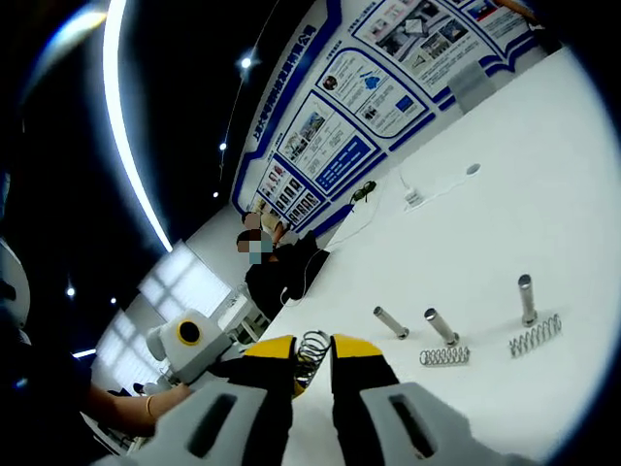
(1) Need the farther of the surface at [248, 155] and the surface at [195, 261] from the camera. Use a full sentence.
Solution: Measured from the camera, the farther of the surface at [248, 155] and the surface at [195, 261] is the surface at [195, 261].
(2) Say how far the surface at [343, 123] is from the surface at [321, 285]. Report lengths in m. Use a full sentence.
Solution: The surface at [321, 285] lies at a distance from the surface at [343, 123] of about 2.13 meters.
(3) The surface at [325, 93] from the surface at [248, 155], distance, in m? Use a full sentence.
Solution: The surface at [325, 93] and the surface at [248, 155] sit about 1.90 meters from each other.
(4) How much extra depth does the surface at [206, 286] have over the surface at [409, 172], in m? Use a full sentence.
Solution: From the camera, the surface at [206, 286] is more distant than the surface at [409, 172] by 3.32 meters.
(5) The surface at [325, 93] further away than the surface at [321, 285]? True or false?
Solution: True.
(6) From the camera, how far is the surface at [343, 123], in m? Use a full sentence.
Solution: The camera sees the surface at [343, 123] at a depth of 2.09 meters.
